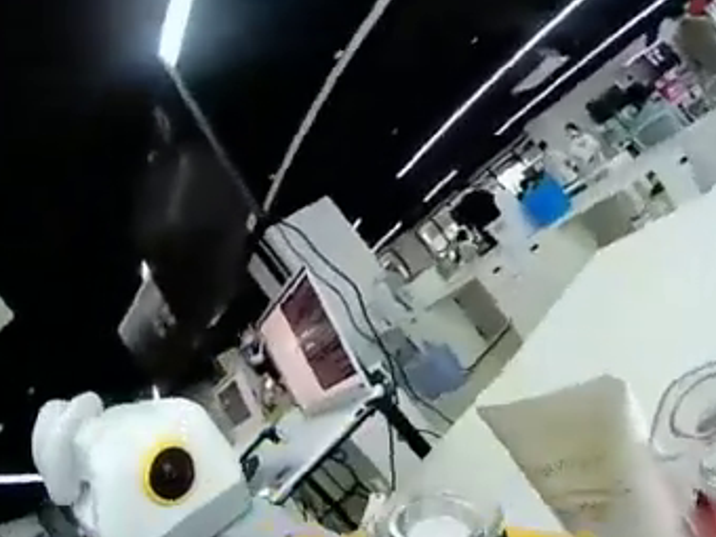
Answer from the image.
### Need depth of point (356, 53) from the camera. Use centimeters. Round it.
334

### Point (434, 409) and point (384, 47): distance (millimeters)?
3110

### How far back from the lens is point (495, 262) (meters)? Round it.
3.06

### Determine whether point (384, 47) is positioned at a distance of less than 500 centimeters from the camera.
Yes

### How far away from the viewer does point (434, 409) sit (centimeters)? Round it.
354

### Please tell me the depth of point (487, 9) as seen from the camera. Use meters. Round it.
3.48

